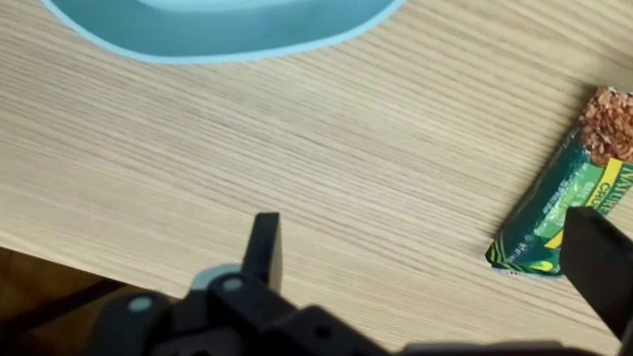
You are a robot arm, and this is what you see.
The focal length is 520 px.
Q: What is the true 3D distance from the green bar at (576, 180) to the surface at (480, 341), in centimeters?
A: The distance is about 16.3 cm.
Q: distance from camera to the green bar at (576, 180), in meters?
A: It's about 0.282 m away.
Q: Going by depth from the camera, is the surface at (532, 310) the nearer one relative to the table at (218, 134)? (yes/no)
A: No.
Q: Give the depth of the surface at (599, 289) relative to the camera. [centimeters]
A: It's roughly 13.9 cm from the lens.
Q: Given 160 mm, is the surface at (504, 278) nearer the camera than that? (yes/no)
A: No.
